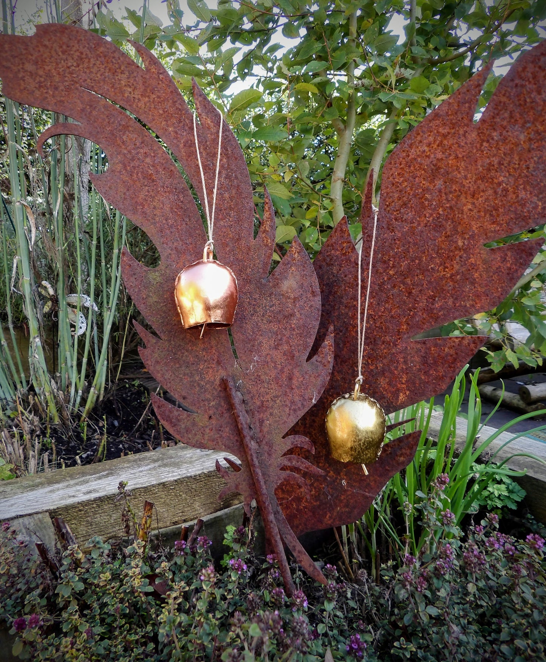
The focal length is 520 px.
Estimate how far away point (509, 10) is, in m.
0.615
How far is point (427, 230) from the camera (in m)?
0.481
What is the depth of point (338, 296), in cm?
51.3
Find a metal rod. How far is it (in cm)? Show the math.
Pixel: (258, 480)
Opposite edges: (228, 377), (292, 594)
Size in the image = √((292 − 228)² + (594 − 377)²) = 226 px
Actual size ≈ 19.5 cm
Depth = focal length × actual size ÷ size in the image = 520 × 19.5 ÷ 226 = 44.9 cm
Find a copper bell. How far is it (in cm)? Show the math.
Pixel: (355, 428)
Opposite edges: (356, 380), (364, 472)
Size in the image = √((364 − 356)² + (472 − 380)²) = 92 px
Actual size ≈ 7.9 cm
Depth = focal length × actual size ÷ size in the image = 520 × 7.9 ÷ 92 = 44.7 cm
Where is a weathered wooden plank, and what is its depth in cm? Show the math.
Pixel: (514, 462)
Opposite edges: (433, 412), (545, 484)
Size in the image = √((545 − 433)² + (484 − 412)²) = 133 px
Actual size ≈ 16.6 cm
Depth = focal length × actual size ÷ size in the image = 520 × 16.6 ÷ 133 = 64.9 cm
